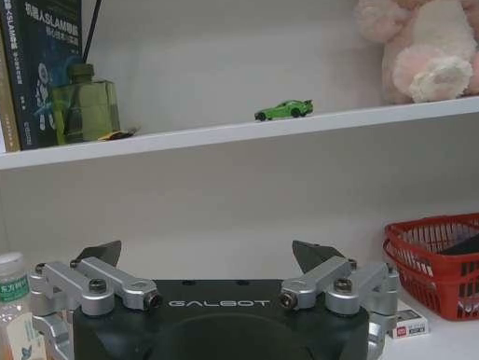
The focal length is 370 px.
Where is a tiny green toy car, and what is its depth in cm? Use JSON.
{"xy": [283, 110], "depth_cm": 50.9}
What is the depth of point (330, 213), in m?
0.71
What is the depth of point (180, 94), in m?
0.68
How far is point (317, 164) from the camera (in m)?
0.70
